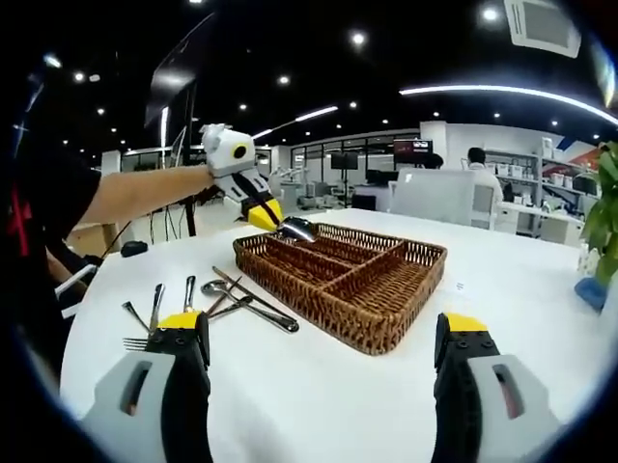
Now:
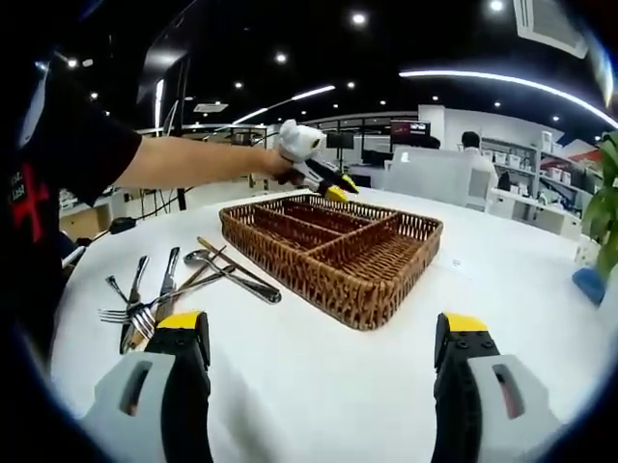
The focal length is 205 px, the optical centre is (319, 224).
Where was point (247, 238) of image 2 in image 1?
[263, 271]
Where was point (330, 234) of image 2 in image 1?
[342, 267]
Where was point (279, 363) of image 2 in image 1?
[301, 386]
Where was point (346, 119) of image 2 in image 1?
[349, 139]
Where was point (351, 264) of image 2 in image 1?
[362, 294]
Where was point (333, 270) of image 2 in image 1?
[347, 304]
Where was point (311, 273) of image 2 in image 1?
[326, 306]
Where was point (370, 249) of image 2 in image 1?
[378, 278]
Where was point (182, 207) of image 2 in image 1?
[192, 233]
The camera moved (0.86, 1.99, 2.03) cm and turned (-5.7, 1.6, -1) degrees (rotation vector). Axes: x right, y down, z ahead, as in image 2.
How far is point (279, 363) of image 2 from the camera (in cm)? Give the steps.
Match in image 1: (301, 386)
Lens distortion: too large to triangulate
Estimated depth ≈ 13.2 cm
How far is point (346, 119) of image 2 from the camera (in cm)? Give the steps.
Match in image 1: (349, 139)
Lens distortion: too large to triangulate
Estimated depth ≈ 525.5 cm
